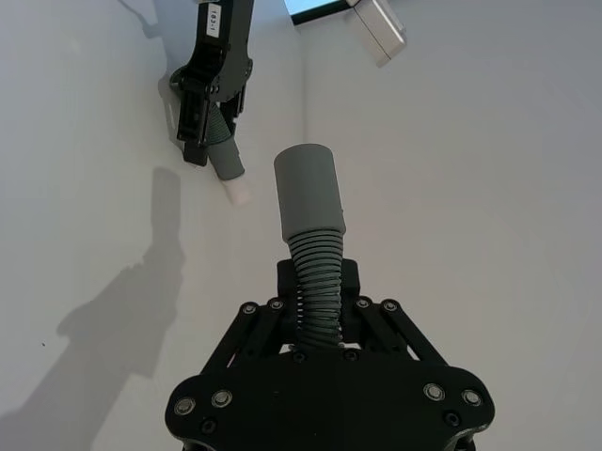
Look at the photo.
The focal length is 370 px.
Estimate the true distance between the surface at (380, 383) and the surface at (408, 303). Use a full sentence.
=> distance from the surface at (380, 383) to the surface at (408, 303) is roughly 0.460 m
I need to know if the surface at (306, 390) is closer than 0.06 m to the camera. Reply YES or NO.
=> NO
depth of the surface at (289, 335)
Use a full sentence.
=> The estimated depth of the surface at (289, 335) from the camera is 0.154 m.
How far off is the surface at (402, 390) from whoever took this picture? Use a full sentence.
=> The surface at (402, 390) is at a depth of 0.109 m.
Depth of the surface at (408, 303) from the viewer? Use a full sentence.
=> The distance between the lens and the surface at (408, 303) is 0.547 m.
